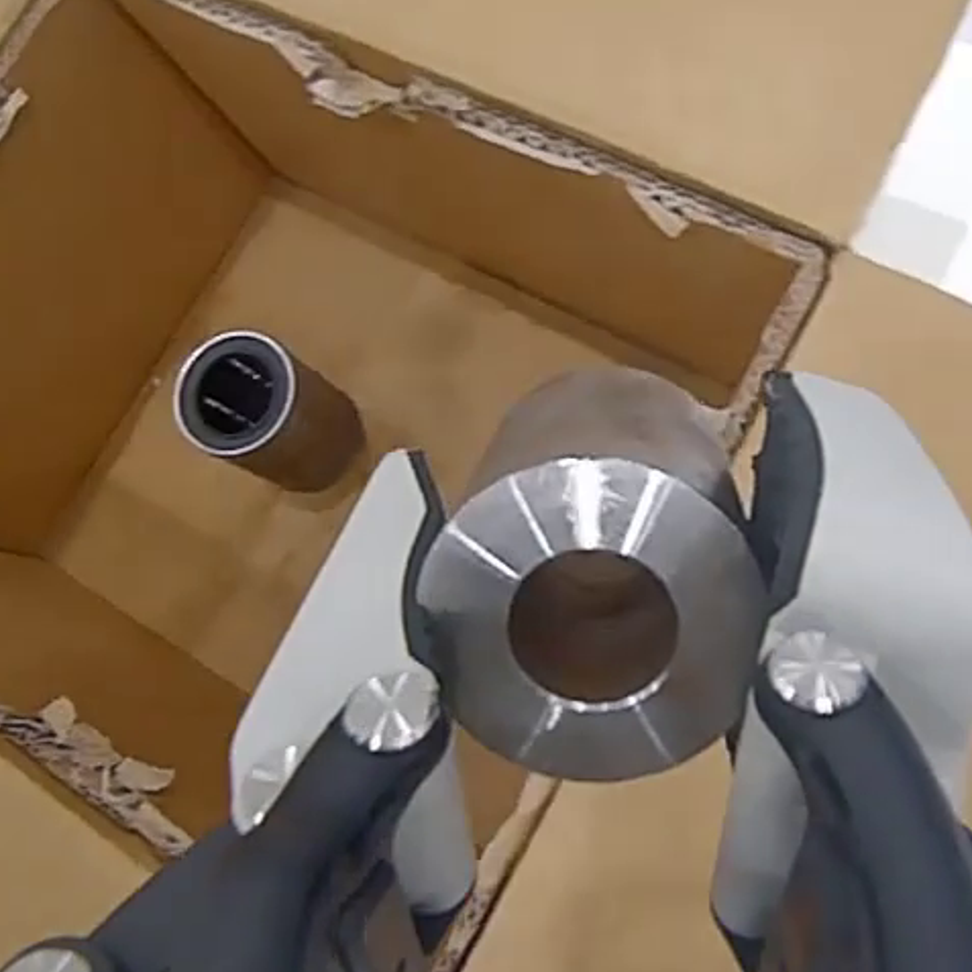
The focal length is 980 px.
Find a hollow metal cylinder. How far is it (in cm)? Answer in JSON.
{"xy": [591, 594], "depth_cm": 10.0}
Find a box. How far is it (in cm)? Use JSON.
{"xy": [457, 41], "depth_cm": 29.3}
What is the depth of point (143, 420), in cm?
46.2
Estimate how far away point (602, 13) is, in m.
0.281
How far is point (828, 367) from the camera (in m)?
0.255
